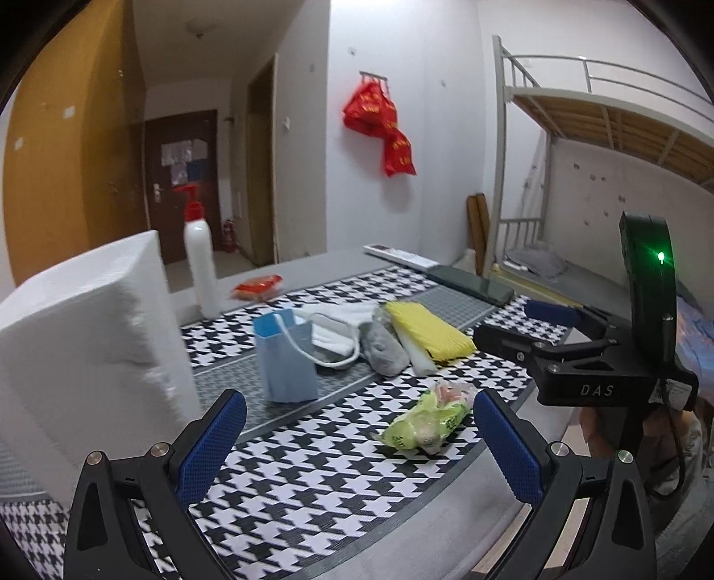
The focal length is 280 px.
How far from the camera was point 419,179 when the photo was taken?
1.68 meters

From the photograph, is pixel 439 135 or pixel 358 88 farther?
pixel 439 135

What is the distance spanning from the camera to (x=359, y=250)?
0.67m

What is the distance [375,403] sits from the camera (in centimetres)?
24.1

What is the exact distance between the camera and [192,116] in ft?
7.85

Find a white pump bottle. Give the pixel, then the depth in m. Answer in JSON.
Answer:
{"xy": [200, 263], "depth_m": 0.328}

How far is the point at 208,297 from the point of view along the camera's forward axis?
1.155ft

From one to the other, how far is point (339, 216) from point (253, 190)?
1534mm

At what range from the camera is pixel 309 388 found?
9.08 inches

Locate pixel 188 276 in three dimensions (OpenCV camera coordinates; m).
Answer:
(-1.893, -0.384, 2.626)

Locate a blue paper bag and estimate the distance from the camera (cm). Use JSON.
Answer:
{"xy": [285, 357], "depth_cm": 19.5}

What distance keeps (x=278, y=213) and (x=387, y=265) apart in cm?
166.6

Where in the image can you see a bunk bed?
(602,134)

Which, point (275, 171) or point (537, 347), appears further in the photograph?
point (275, 171)

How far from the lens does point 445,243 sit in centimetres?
210.6

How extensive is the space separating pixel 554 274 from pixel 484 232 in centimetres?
100.2

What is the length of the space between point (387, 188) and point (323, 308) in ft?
4.71

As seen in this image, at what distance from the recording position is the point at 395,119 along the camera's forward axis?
126.2cm

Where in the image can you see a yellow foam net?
(430, 328)

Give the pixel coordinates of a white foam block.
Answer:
(84, 353)

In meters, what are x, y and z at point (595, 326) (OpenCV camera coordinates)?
(0.189, 0.013, 0.159)

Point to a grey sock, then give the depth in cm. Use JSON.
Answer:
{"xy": [383, 350], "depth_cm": 26.8}

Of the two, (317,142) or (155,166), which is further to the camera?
(155,166)
